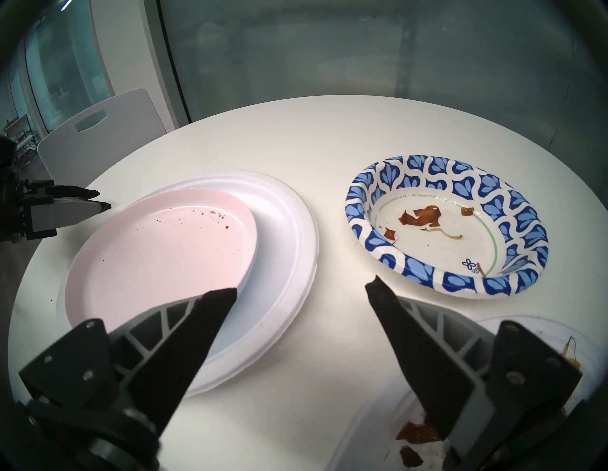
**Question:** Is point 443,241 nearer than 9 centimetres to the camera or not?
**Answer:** nope

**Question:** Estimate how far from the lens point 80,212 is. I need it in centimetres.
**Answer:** 20 centimetres

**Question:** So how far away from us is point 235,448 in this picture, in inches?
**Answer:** 4 inches

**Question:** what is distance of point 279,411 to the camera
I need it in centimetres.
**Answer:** 13 centimetres

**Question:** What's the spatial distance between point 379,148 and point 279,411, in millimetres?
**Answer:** 357 millimetres

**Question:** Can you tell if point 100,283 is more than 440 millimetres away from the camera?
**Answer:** nope

